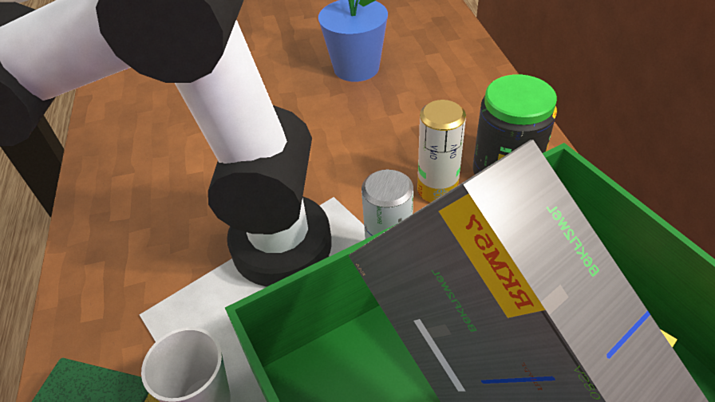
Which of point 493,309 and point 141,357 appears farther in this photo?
point 141,357

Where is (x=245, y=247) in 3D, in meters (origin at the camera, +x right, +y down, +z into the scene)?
(-0.131, 0.054, 0.650)

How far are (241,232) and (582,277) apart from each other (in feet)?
1.484

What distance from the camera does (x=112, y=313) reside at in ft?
2.111

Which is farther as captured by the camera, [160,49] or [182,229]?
[182,229]

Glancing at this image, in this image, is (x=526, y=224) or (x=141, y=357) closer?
(x=526, y=224)

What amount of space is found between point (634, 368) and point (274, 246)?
0.421 metres

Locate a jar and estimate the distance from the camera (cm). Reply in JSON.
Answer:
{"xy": [513, 118], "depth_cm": 64.4}

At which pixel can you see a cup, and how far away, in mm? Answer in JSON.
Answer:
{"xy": [186, 368], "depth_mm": 555}

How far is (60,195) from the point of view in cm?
77.9

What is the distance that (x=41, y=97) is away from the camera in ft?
1.684

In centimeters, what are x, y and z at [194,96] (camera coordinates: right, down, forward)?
(-14.1, -9.0, 48.4)

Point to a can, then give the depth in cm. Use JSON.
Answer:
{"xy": [440, 147], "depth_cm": 65.3}

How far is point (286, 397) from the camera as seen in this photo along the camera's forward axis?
1.832 feet

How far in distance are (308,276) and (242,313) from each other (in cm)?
6.8

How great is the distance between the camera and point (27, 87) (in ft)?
1.622

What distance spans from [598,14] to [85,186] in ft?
3.039

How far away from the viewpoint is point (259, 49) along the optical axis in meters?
1.005

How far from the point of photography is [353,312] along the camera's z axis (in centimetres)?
60.5

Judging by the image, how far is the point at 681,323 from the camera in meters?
0.561
